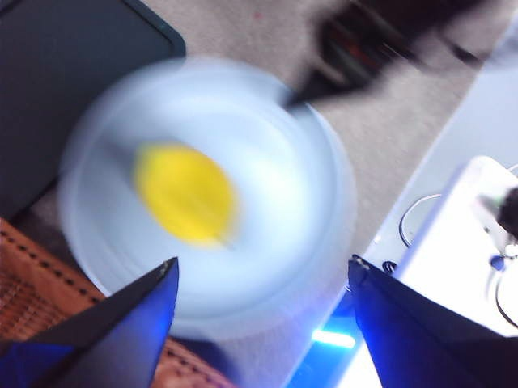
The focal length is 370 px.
**Question:** The brown wicker basket at <42, 291>: left or right of the hand?
A: left B: right
**Answer:** A

**Question:** Figure out if the end effector must move up or down in its own image frame to point at the brown wicker basket at <42, 291>.
A: down B: up
**Answer:** A

**Question:** From where this photo was taken, how far away is the brown wicker basket at <42, 291>?
A: 29.1 centimetres B: 8.9 centimetres C: 16.1 centimetres
**Answer:** A

